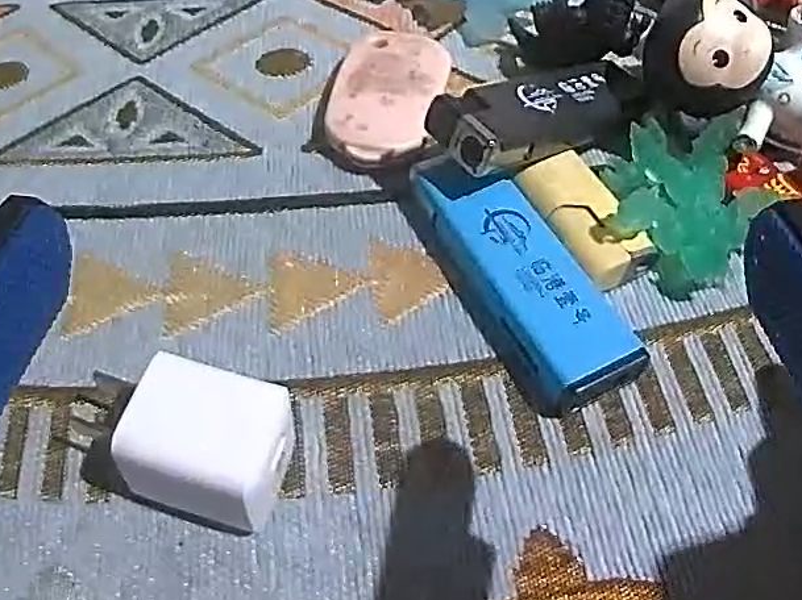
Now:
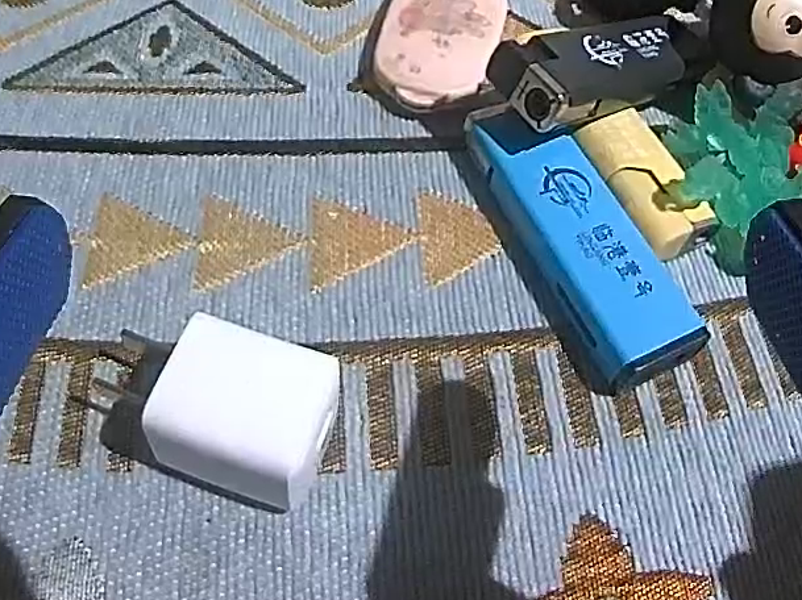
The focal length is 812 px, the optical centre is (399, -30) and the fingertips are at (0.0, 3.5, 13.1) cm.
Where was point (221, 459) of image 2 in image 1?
[189, 483]
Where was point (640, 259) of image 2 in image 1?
[578, 289]
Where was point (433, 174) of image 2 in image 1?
[384, 223]
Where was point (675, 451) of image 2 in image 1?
[622, 466]
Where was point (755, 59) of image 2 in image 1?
[687, 95]
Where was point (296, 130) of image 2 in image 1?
[255, 190]
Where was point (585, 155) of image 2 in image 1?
[524, 196]
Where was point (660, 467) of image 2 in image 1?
[608, 482]
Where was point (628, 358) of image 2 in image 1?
[568, 381]
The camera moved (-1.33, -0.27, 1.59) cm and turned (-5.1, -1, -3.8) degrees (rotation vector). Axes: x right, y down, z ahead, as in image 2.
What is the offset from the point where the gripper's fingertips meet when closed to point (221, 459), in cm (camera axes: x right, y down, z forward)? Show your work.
In image 1: (189, 483)
Lens distortion: too large to triangulate
Depth ~ 11.7 cm
Right of the camera ~ -3.0 cm
Down from the camera ~ 8.3 cm
From the fingertips = (right, down, depth) - fingertips = (-3.0, 8.3, 11.7) - (0.0, 3.5, 13.1) = (-3.0, 4.8, -1.4) cm
Would the fingertips close on that exact spot? no
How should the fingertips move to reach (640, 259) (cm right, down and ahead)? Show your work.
In image 1: (578, 289)
Lens distortion: too large to triangulate
Depth ~ 17.0 cm
Right of the camera ~ 5.5 cm
Down from the camera ~ 6.6 cm
From the fingertips = (right, down, depth) - fingertips = (5.5, 6.6, 17.0) - (0.0, 3.5, 13.1) = (5.5, 3.1, 3.9) cm
Would the fingertips close on that exact spot? no
